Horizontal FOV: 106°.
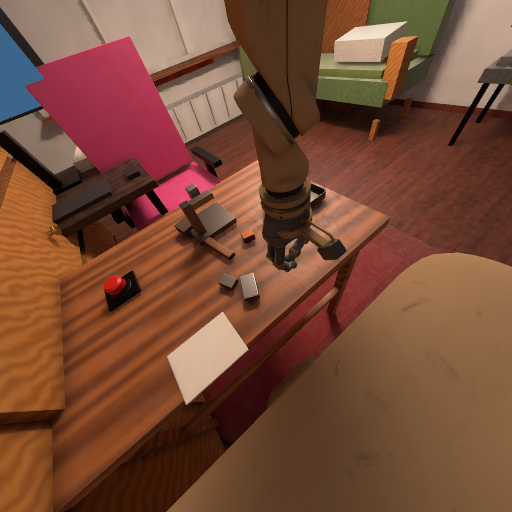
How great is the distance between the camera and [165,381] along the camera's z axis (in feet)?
1.207

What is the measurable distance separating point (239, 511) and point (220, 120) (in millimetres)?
3680

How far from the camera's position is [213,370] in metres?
0.359

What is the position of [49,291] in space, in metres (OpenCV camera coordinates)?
(-0.570, 0.098, 0.530)

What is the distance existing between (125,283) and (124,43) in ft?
3.635

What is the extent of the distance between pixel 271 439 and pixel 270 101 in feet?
0.617

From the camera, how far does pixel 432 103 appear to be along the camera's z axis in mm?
2148

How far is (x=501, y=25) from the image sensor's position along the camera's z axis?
1579mm

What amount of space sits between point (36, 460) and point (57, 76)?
4.178 feet

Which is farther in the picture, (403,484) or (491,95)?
(491,95)

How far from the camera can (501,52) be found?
5.412ft

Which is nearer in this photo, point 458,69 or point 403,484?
point 403,484

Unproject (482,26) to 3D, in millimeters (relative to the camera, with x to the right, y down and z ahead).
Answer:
(1944, -1970, 1647)

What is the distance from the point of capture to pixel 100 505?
34.6 cm

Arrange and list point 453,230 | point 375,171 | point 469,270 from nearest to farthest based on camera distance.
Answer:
point 469,270
point 453,230
point 375,171

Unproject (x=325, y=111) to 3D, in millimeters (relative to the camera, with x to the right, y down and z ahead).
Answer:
(977, -2032, 2698)

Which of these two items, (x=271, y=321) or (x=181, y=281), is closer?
(x=271, y=321)

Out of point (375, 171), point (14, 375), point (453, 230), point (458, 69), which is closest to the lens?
point (14, 375)

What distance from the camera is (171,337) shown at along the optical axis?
0.417m

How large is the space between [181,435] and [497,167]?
263.2 cm

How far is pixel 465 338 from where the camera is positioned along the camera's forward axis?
2.46 inches

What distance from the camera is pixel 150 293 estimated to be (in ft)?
1.630

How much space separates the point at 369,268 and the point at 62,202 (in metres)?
1.641
